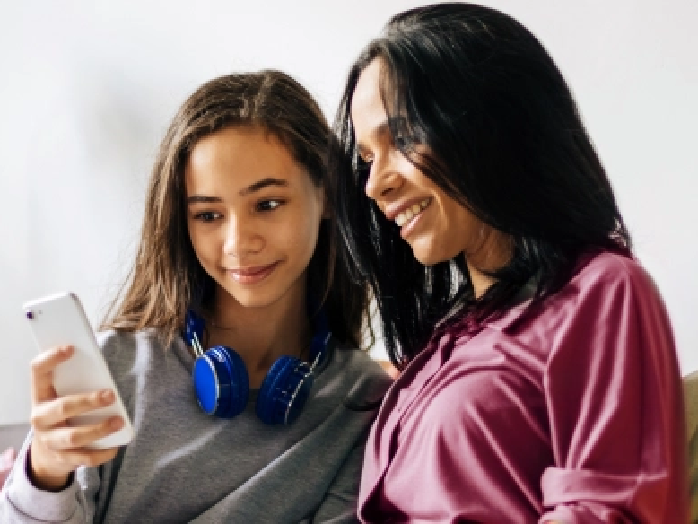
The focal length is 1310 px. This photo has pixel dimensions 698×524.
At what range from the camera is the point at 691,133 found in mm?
1667

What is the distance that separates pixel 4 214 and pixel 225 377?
4.60 feet

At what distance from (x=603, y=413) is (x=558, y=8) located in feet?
2.70

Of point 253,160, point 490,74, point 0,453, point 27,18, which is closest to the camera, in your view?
point 490,74

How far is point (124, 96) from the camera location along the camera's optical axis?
2573 millimetres

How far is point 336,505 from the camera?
62.7 inches

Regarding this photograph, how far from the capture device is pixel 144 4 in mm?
2514

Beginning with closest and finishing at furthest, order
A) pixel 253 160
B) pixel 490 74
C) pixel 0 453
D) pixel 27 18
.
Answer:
pixel 490 74
pixel 253 160
pixel 0 453
pixel 27 18

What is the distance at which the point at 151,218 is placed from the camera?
1.72m

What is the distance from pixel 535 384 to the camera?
1268 millimetres

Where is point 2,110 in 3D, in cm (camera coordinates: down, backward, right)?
(-32, -282, -74)

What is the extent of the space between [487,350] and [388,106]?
271 mm

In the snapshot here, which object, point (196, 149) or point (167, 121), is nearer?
point (196, 149)

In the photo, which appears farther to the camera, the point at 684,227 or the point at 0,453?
the point at 0,453

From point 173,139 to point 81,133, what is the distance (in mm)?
1025

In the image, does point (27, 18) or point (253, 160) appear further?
point (27, 18)

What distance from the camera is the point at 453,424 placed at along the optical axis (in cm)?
129

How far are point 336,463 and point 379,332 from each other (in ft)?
1.75

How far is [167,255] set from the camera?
1687mm

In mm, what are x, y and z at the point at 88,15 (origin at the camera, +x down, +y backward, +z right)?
(-493, -2631, -520)

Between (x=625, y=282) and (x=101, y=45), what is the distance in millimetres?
1643

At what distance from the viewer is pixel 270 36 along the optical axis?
2.27 meters

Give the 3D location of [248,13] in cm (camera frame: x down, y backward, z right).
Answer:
(-44, -232, -18)
